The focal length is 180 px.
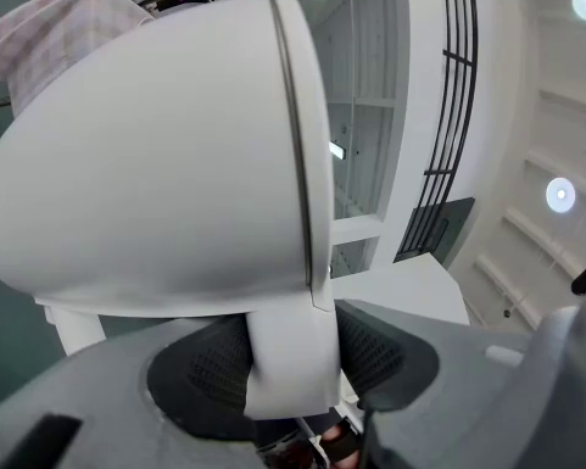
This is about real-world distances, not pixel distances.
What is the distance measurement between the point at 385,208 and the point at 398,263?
135.4 cm

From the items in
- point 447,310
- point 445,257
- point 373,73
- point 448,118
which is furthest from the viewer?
point 445,257

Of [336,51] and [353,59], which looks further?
[336,51]

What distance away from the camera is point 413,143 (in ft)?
5.387

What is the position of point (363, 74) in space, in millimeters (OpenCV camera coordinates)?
(1106, -2445, 2127)

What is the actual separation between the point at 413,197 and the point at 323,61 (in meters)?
3.713

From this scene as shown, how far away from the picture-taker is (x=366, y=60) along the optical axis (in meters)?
1.933

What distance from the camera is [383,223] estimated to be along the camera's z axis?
7.585 feet

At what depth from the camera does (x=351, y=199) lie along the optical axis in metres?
3.674

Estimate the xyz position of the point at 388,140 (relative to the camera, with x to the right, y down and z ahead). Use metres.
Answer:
(1.304, -1.258, 2.143)

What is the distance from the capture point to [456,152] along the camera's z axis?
6.547 ft

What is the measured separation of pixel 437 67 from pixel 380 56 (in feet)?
3.029

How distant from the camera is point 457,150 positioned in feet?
6.448

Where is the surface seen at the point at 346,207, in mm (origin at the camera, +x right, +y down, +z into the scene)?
(1110, -545, 3684)

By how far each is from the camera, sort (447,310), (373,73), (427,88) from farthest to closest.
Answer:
(447,310) > (373,73) > (427,88)

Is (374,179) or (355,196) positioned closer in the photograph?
(374,179)

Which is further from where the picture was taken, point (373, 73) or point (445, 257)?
point (445, 257)

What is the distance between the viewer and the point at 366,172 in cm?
290.8

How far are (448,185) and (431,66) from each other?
185.8 centimetres

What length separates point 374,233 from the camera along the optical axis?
241.4 centimetres

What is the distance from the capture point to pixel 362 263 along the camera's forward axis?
3126 millimetres

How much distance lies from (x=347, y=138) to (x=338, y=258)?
304.8 centimetres

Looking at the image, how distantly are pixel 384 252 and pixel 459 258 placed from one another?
2819 millimetres
